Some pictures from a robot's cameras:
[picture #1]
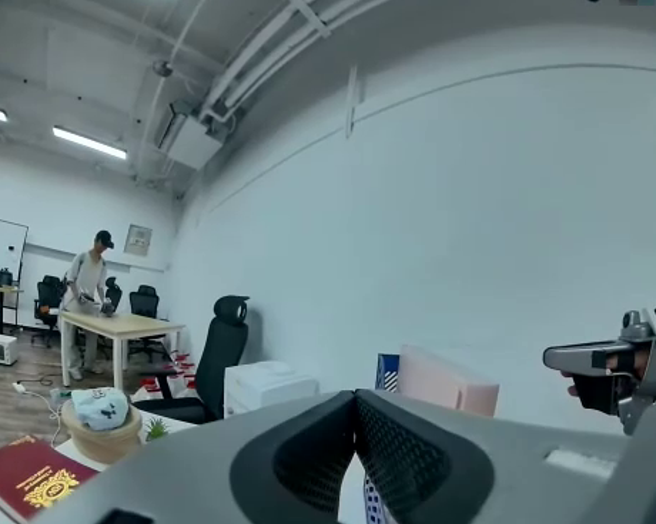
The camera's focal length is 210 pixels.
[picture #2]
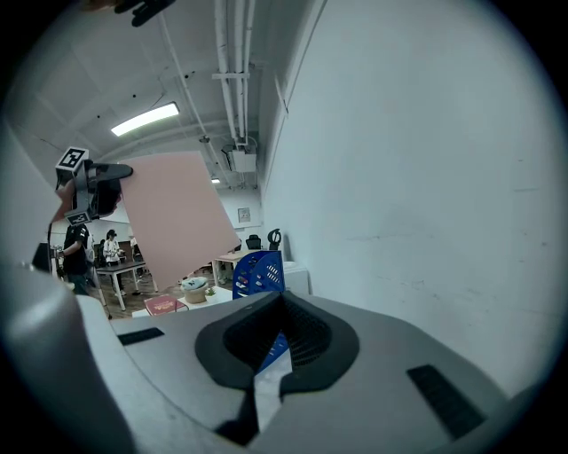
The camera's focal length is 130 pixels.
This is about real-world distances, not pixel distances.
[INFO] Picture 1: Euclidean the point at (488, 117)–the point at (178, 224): 5.296m
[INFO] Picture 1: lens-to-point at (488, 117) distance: 0.611m
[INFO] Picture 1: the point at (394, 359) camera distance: 0.377m
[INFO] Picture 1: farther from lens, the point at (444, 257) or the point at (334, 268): the point at (334, 268)
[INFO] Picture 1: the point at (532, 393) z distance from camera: 0.369m
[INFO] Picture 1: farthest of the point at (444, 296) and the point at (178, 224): the point at (178, 224)
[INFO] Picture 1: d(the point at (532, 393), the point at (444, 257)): 0.496m
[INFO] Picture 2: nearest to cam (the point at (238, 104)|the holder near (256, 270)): the holder near (256, 270)
